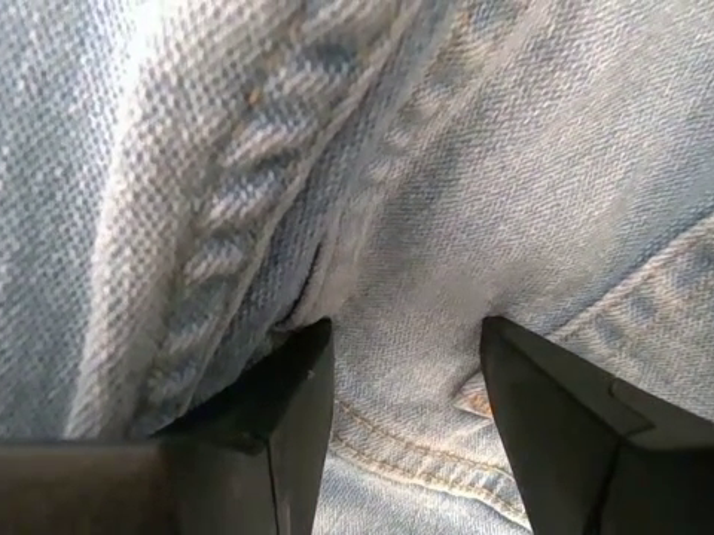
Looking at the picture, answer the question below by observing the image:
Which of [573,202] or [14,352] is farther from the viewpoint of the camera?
[573,202]

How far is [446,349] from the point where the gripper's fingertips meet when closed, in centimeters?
1.0

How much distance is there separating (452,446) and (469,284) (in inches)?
1.98

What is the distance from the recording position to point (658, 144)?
8.9 centimetres

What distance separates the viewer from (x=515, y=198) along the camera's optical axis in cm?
9.3

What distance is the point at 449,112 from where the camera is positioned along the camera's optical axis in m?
0.09

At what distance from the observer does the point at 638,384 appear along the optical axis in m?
0.11

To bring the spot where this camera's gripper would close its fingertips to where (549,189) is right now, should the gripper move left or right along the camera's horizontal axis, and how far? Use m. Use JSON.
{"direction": "right", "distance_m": 0.025}

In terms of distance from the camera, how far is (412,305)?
10.8 cm

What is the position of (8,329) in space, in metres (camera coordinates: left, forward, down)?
(0.044, 0.061, 0.008)

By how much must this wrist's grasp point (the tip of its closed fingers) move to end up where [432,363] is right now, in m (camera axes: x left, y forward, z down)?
(-0.006, 0.007, 0.004)

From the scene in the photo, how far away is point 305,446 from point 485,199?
5.6cm

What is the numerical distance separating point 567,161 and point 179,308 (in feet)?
0.24

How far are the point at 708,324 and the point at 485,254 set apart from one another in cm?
5.2

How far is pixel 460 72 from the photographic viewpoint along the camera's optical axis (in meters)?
0.08

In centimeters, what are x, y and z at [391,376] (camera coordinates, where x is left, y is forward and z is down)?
(-0.9, 11.8, 2.7)

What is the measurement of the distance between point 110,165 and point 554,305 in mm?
91

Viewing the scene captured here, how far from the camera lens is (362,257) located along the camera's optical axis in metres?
0.10

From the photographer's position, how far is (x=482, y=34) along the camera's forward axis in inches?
2.98

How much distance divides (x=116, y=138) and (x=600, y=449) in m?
0.07

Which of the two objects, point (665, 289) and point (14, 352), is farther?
point (665, 289)

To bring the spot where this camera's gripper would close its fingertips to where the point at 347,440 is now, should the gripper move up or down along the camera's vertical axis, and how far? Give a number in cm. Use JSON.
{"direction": "down", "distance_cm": 2.7}

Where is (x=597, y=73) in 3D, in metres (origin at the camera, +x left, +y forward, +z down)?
(-0.042, 0.083, -0.034)

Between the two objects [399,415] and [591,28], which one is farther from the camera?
[399,415]

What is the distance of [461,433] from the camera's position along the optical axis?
0.413ft
